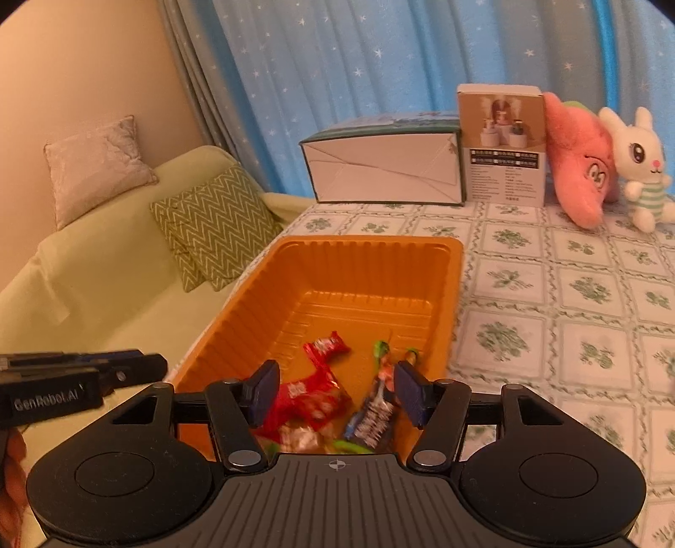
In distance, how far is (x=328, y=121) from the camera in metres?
0.936

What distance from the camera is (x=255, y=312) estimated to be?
1.062ft

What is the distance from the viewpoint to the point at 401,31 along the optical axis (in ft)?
1.896

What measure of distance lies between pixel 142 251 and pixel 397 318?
1.096m

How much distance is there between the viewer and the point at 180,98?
1.191 m

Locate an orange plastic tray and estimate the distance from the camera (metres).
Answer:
(371,243), 0.328 metres

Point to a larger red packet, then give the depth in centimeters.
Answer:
(312, 396), 24.9 centimeters

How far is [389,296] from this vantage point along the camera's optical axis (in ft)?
1.145

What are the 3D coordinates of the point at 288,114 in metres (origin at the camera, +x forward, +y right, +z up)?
(1.035, -0.180, 0.663)

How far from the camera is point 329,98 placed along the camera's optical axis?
2.844 feet

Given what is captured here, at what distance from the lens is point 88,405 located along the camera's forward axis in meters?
0.103

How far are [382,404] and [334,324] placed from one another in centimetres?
12.8

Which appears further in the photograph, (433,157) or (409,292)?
(433,157)

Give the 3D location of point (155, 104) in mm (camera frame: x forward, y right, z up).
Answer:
(1115, -858, 885)

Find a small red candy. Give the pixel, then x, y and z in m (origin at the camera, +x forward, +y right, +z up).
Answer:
(327, 347), at (0.295, -0.008, -0.052)

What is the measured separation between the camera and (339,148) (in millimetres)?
492

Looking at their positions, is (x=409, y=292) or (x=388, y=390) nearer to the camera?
(x=388, y=390)

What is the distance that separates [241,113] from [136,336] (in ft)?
3.250

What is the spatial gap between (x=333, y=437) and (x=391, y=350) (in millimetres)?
99

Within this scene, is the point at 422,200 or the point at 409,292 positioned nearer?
the point at 409,292
